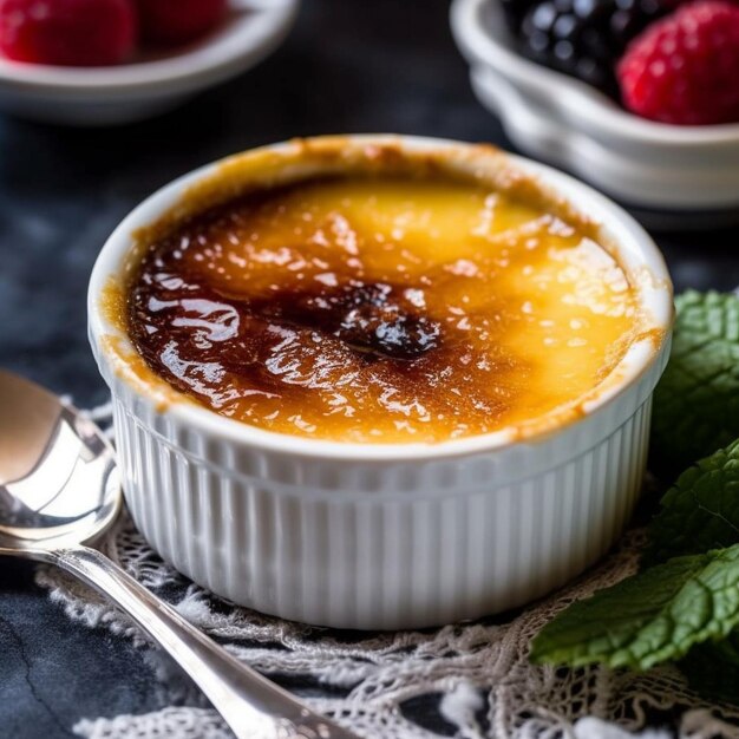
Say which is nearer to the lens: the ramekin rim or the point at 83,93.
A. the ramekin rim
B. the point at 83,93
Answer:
A. the ramekin rim
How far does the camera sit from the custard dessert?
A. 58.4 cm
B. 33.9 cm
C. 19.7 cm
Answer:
B. 33.9 cm
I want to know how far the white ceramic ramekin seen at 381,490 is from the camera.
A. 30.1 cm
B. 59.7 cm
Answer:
A. 30.1 cm
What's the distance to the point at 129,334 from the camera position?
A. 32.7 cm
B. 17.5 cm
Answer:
A. 32.7 cm
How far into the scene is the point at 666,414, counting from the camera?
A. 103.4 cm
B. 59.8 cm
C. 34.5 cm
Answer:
C. 34.5 cm
